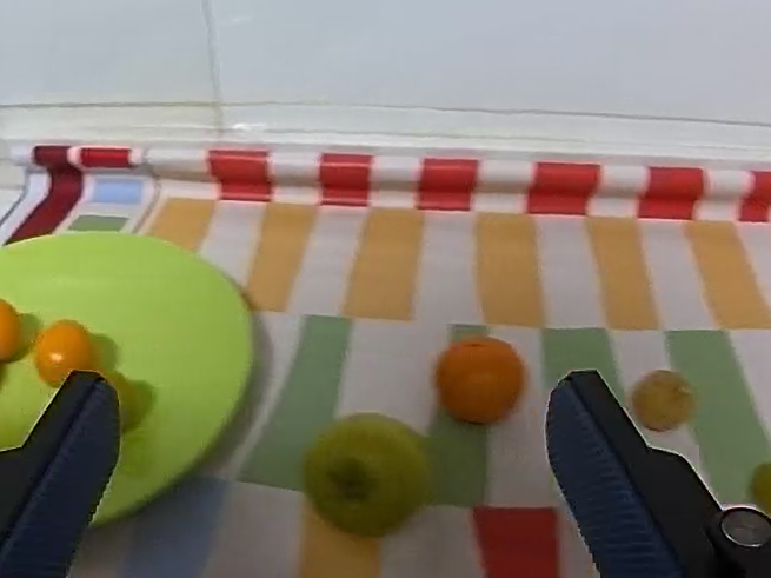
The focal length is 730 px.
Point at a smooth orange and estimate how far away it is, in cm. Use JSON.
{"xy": [476, 372], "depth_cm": 30.3}
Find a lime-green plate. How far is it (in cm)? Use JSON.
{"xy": [161, 314], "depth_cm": 37.5}
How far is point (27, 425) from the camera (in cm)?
31.5
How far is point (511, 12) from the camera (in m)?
0.421
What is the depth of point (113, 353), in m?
0.358
